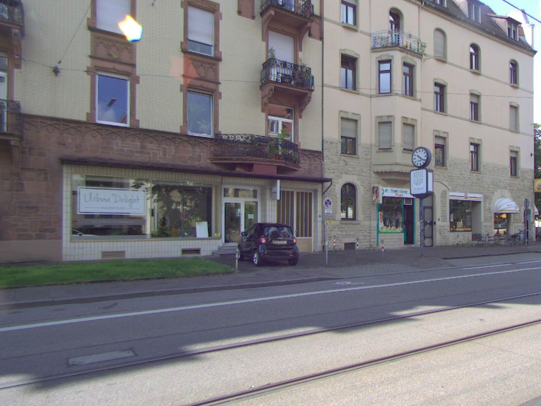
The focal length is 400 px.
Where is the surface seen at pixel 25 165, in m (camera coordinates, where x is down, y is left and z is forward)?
(-1.23, 8.49, 15.27)

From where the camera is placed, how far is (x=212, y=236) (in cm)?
1817

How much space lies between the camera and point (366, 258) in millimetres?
16690

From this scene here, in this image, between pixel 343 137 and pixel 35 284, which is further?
pixel 343 137

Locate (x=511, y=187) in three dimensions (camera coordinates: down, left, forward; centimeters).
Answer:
(-124, -1884, 2923)

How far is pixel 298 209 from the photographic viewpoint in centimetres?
2061

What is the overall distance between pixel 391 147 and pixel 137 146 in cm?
1318

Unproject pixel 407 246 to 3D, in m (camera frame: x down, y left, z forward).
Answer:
(2.40, -7.92, 22.17)

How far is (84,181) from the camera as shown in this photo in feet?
62.6

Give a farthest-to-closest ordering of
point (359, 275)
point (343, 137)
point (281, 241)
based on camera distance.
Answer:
1. point (343, 137)
2. point (281, 241)
3. point (359, 275)

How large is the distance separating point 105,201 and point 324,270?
8897mm

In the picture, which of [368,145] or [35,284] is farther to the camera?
[368,145]

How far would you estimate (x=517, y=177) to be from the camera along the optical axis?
97.4 ft

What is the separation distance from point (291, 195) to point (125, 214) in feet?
26.2

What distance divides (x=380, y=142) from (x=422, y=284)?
13729 millimetres

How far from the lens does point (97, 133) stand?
16310mm

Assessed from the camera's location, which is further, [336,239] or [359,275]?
[336,239]

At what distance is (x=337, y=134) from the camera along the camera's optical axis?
70.9 feet

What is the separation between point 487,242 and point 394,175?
31.7ft

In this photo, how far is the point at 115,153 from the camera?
16.6m

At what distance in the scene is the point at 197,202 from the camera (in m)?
23.7

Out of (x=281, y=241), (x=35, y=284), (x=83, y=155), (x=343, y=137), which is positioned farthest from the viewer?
(x=343, y=137)

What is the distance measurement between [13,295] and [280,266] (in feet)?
24.4
